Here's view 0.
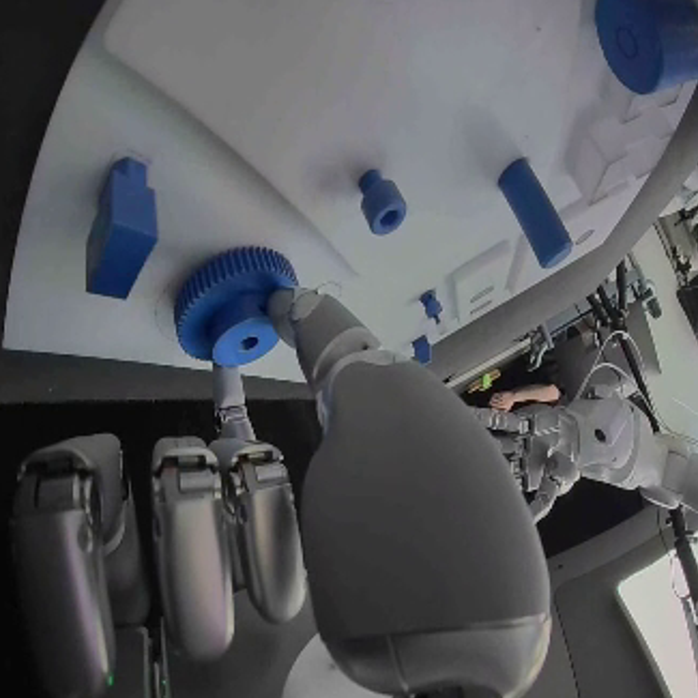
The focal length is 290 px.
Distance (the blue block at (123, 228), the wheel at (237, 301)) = 0.07 metres.
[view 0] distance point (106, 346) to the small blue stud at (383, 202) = 0.13 metres.
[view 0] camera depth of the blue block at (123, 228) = 0.05 metres.
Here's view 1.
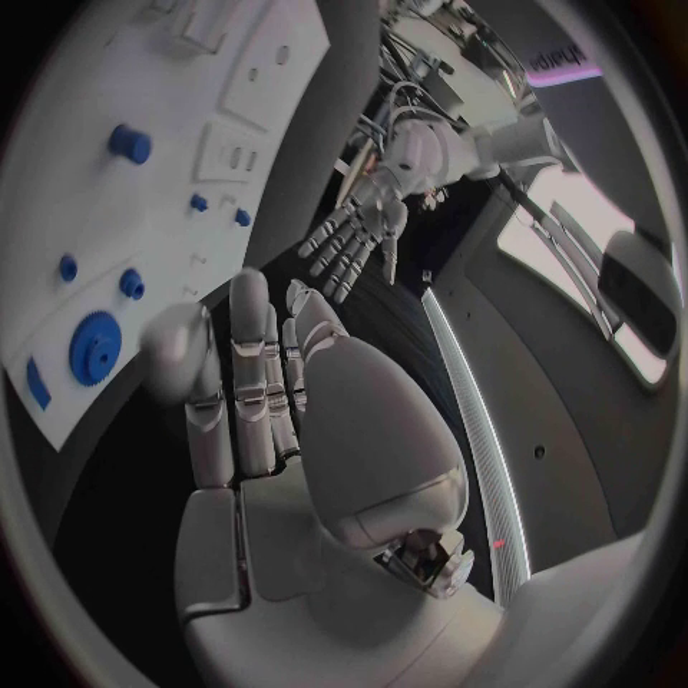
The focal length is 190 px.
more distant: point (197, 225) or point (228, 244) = Point (228, 244).
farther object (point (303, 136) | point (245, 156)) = Point (303, 136).
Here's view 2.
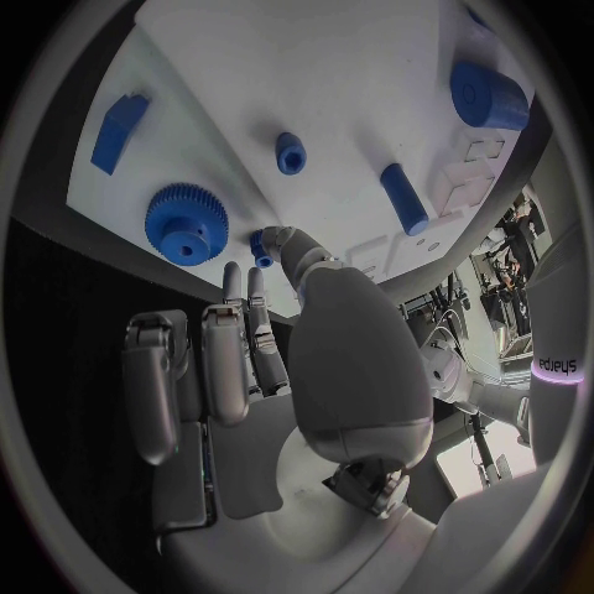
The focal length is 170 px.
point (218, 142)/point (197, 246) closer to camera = Point (218, 142).
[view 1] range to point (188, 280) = 0.21 metres.
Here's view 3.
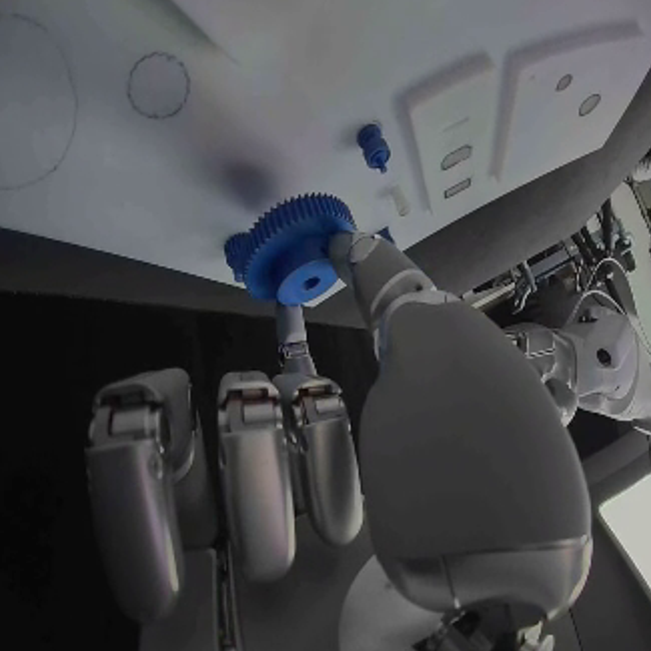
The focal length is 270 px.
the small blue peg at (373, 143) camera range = 0.13 metres.
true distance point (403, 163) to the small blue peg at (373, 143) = 0.04 metres.
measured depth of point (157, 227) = 0.13 metres.
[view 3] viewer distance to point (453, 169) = 0.17 metres.
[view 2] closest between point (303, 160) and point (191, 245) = Point (303, 160).
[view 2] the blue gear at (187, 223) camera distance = 0.09 metres.
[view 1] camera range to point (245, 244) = 0.31 metres.
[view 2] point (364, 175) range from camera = 0.09 metres.
